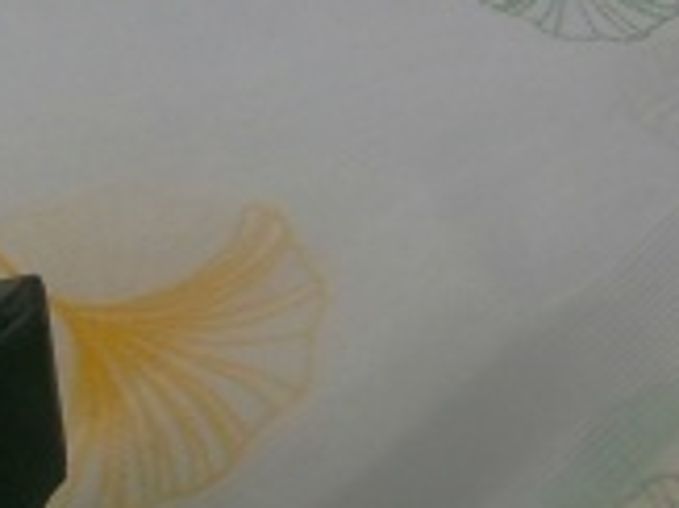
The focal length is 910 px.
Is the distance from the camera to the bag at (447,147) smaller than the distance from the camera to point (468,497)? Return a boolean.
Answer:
False
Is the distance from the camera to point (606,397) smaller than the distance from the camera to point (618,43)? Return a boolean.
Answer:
True
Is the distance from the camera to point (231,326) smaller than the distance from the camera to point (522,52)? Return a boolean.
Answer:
True
